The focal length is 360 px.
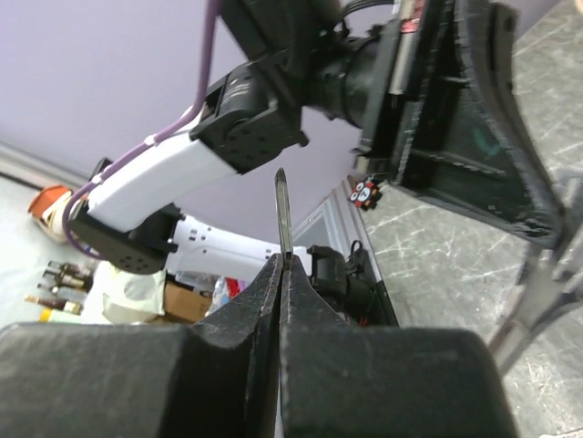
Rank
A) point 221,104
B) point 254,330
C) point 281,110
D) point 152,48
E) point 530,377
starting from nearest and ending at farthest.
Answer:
point 254,330 < point 281,110 < point 221,104 < point 530,377 < point 152,48

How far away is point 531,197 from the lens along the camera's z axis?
0.162 meters

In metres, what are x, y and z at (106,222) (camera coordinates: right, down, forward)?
(-0.206, 0.005, 0.382)

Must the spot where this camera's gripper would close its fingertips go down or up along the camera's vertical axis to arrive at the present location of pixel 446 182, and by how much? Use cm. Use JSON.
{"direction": "up", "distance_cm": 3.7}

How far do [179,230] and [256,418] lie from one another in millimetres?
409

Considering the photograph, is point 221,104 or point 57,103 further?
point 57,103

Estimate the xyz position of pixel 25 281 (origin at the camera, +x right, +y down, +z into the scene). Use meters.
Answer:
(-1.801, 0.424, 2.333)

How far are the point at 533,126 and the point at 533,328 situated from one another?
0.449 metres

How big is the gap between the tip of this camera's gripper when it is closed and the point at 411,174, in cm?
9.4

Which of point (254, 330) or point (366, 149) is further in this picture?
point (366, 149)

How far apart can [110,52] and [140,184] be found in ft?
1.143

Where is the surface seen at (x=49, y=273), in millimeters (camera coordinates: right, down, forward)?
(-1684, 380, 2400)

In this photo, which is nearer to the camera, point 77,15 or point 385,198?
point 77,15

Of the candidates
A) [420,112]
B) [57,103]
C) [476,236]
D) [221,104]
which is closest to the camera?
[420,112]

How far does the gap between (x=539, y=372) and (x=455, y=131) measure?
1.109ft

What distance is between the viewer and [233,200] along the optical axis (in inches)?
32.02

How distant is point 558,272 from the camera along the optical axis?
0.509 ft

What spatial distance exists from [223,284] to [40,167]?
21.11 inches

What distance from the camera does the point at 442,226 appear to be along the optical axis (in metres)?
0.555

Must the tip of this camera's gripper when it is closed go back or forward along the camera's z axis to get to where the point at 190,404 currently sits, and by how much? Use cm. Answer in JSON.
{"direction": "back", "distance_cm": 11.2}

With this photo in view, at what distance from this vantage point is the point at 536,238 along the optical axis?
0.162 metres

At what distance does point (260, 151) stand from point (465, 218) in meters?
0.371

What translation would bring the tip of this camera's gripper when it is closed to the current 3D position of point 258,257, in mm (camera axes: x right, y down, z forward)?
(-48, 36, 336)

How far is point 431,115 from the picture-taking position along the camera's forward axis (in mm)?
186

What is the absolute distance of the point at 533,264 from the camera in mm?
165

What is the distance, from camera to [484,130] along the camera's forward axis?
17.2cm

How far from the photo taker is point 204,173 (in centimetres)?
32.0
